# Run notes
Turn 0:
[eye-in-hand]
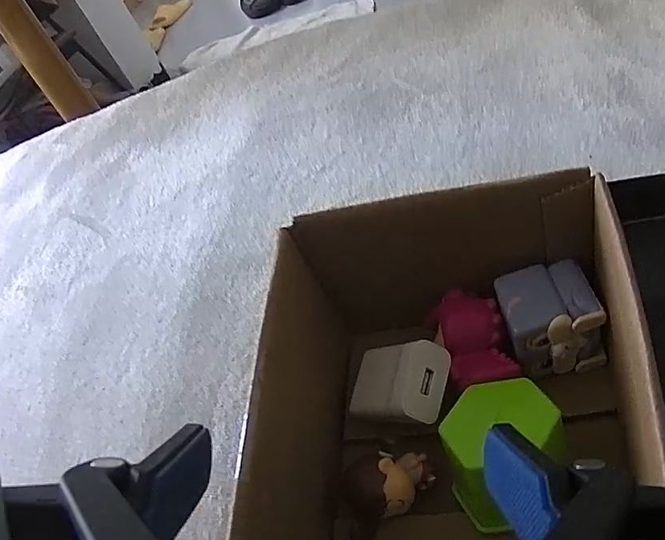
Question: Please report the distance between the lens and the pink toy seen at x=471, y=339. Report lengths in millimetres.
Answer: 271

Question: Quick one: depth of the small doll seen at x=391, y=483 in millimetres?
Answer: 244

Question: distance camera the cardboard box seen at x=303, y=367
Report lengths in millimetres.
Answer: 271

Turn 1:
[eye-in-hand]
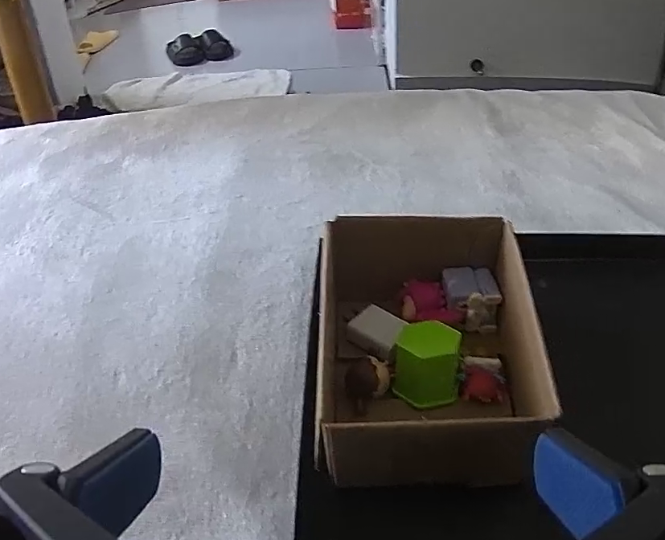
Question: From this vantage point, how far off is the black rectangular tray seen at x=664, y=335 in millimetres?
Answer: 490

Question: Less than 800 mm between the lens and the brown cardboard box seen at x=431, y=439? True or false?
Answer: True

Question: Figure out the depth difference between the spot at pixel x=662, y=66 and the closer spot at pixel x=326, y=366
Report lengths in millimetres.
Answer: 1307

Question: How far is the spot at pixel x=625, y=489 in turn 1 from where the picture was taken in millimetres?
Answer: 89

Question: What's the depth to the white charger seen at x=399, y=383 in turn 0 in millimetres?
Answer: 261

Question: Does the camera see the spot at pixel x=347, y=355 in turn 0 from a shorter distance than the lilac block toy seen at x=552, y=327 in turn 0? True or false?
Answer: False

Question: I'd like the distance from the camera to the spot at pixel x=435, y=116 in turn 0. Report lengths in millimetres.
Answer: 481

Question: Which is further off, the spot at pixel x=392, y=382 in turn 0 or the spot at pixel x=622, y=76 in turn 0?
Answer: spot at pixel x=622, y=76 in turn 0

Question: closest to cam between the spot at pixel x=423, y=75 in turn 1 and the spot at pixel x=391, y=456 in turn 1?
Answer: spot at pixel x=391, y=456 in turn 1

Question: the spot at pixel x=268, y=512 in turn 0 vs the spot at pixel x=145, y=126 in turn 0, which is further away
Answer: spot at pixel x=145, y=126 in turn 0

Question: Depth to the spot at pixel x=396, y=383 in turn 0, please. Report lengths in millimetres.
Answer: 263

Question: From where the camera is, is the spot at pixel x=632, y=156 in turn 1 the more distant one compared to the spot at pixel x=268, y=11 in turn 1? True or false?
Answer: False

